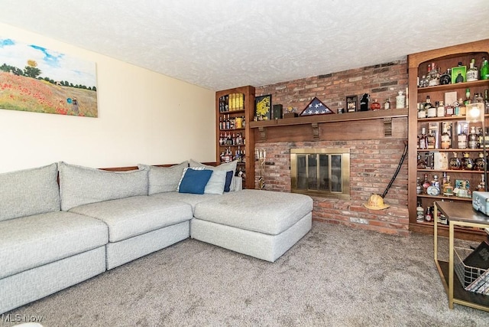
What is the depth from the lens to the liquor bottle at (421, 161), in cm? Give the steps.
Opposite edges: (420, 152), (420, 169)
Real span across the view ≈ 21.6 cm
Apparent span = 169 - 152 = 17 px
Focal length ≈ 240 px
Depth = focal length · real span / apparent span = 240 · 21.6 / 17 = 304.9 cm
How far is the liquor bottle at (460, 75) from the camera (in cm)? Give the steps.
Opposite edges: (461, 61), (458, 82)
Real span across the view ≈ 25.0 cm
Apparent span = √((461 - 458)² + (82 - 61)²) = 21 px
Depth = focal length · real span / apparent span = 240 · 25.0 / 21 = 285.7 cm
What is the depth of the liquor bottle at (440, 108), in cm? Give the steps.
Opposite edges: (440, 100), (440, 117)
Real span across the view ≈ 20.0 cm
Apparent span = 117 - 100 = 17 px
Depth = focal length · real span / apparent span = 240 · 20.0 / 17 = 282.4 cm
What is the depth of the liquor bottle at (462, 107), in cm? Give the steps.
Opposite edges: (461, 98), (461, 115)
Real span across the view ≈ 21.3 cm
Apparent span = 115 - 98 = 17 px
Depth = focal length · real span / apparent span = 240 · 21.3 / 17 = 300.7 cm
